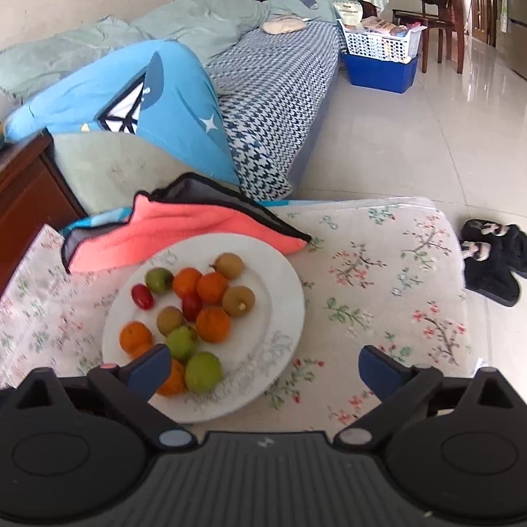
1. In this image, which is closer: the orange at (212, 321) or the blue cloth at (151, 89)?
The orange is in front.
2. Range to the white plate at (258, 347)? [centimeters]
It's roughly 25.1 cm from the lens.
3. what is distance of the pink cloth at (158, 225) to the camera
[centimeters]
Approximately 35.2 cm.
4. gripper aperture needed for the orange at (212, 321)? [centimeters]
Roughly 3.0 cm.
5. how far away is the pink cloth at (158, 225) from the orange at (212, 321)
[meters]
Somewhere around 0.167 m.
